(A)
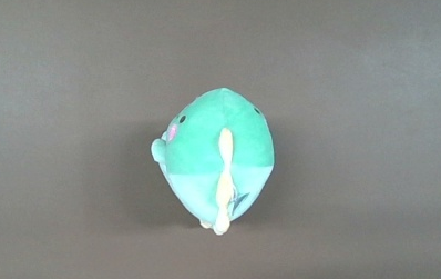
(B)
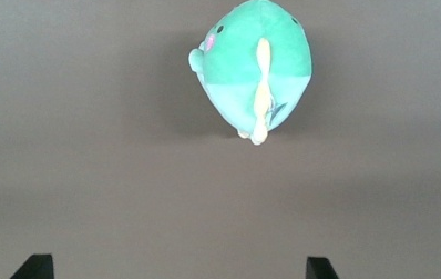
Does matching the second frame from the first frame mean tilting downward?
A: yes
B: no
A
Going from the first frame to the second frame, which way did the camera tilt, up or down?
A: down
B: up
A
